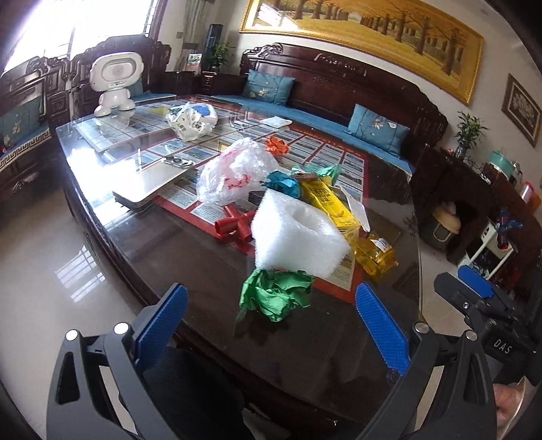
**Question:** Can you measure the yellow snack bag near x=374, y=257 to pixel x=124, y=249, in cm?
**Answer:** 29.6 centimetres

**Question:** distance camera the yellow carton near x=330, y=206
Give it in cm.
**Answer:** 30.7 centimetres

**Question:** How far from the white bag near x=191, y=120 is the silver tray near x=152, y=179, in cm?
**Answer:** 27.3 centimetres

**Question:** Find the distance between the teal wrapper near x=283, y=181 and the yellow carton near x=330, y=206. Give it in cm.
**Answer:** 8.9 centimetres

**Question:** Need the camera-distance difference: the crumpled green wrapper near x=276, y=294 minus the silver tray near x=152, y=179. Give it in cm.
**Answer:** -12.6 centimetres

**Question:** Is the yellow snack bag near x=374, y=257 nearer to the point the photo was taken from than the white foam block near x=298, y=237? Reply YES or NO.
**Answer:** NO

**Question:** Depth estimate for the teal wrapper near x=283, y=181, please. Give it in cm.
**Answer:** 26.8 centimetres

